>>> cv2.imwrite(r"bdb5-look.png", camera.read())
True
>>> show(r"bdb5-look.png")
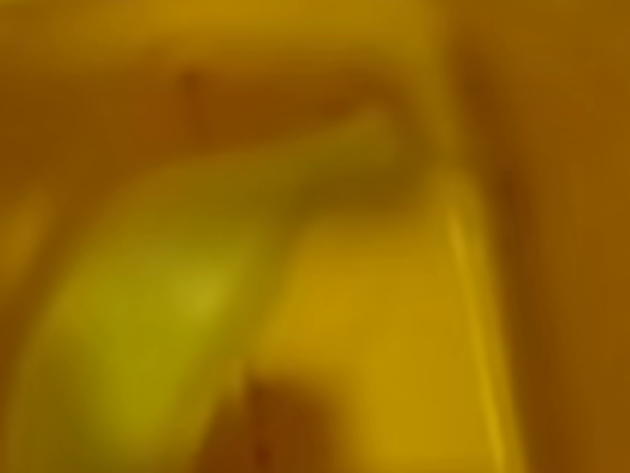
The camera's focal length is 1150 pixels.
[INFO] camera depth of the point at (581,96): 19.8 cm
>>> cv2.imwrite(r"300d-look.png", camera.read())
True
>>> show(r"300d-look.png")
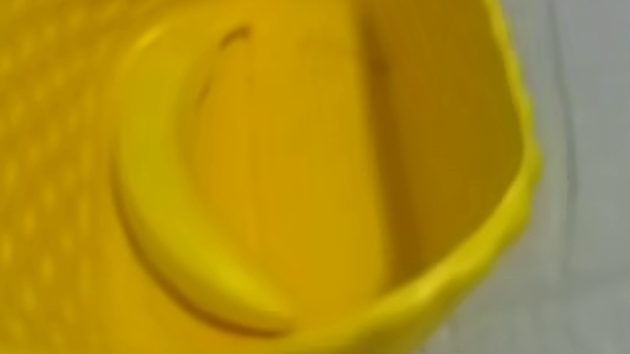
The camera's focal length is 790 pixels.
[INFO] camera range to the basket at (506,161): 21.6 cm
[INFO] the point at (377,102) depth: 35.4 cm
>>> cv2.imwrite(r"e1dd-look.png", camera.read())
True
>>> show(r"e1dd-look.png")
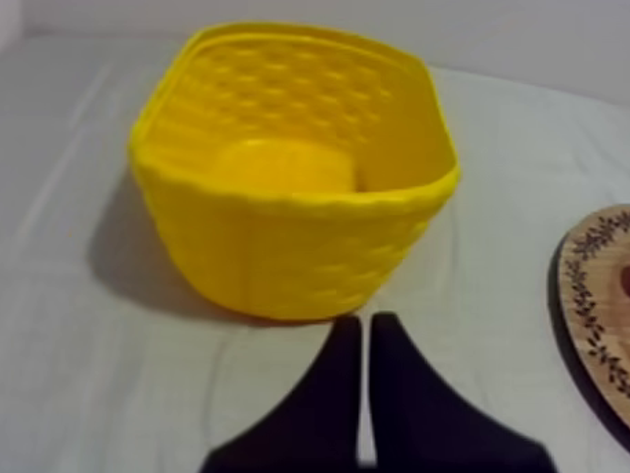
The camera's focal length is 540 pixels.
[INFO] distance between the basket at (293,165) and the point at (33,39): 50.8 cm
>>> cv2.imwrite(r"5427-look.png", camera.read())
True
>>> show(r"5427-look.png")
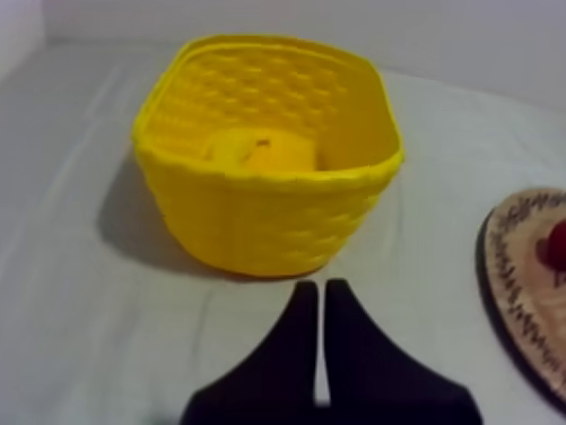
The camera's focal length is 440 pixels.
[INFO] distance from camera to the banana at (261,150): 46.9 cm
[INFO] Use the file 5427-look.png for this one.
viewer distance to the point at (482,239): 41.9 cm
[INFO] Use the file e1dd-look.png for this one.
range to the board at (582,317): 36.5 cm
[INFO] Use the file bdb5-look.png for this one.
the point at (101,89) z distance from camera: 22.3 cm
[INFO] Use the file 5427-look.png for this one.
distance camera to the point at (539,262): 39.9 cm
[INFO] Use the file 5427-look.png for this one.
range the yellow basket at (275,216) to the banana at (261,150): 19.7 cm
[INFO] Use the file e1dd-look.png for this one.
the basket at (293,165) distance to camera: 47.1 cm
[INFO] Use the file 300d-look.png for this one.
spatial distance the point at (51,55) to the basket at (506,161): 20.7 cm
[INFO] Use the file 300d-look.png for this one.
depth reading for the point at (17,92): 29.9 cm
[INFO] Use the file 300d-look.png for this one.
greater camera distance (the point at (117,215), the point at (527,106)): the point at (117,215)
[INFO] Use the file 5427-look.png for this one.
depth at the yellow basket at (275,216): 28.6 cm
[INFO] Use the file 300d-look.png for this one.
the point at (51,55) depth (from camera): 32.6 cm
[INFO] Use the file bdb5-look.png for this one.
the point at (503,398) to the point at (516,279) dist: 2.4 cm
